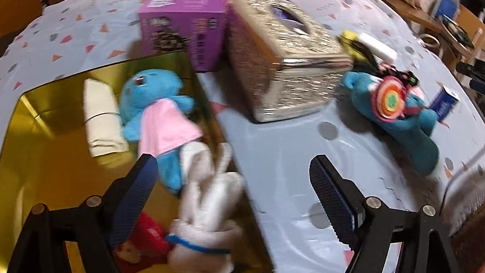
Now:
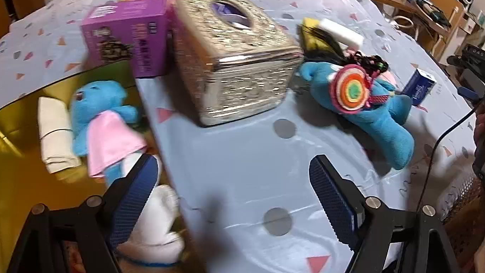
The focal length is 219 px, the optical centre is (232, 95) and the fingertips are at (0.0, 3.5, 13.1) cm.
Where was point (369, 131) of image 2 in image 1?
[400, 140]
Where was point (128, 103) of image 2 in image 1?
[185, 94]
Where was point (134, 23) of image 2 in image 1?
[195, 17]
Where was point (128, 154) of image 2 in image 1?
[186, 142]
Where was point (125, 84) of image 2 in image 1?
[181, 75]
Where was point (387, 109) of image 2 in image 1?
[418, 121]
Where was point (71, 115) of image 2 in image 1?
[121, 100]
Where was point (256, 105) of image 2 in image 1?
[304, 107]
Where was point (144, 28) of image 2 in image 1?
[204, 23]
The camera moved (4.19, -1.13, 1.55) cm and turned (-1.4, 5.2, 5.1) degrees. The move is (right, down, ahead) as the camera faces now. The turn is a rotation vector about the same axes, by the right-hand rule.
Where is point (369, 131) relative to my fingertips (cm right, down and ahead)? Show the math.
In image 1: (400, 140)
Lens distortion: too large to triangulate
Estimated depth ≈ 25.7 cm
Right of the camera ≈ 18.9 cm
Down from the camera ≈ 4.9 cm
Offset = (right, down, depth) - fingertips = (18.9, 4.9, 25.7) - (0.0, 3.5, 13.1) = (18.9, 1.4, 12.6) cm
Would the fingertips close on that exact spot? no
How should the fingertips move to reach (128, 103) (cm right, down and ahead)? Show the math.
In image 1: (185, 94)
Lens distortion: too large to triangulate
Estimated depth ≈ 24.1 cm
Right of the camera ≈ -12.4 cm
Down from the camera ≈ 1.0 cm
Offset = (right, down, depth) - fingertips = (-12.4, 1.0, 24.1) - (0.0, 3.5, 13.1) = (-12.4, -2.5, 11.0) cm
Would the fingertips close on that exact spot? no
